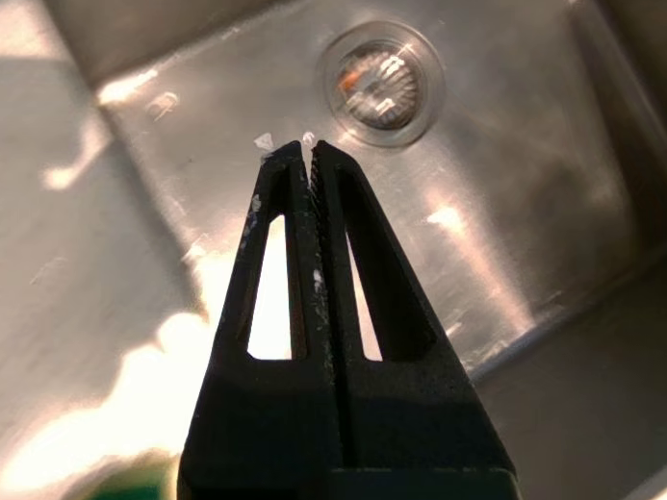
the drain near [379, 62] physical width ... 11cm
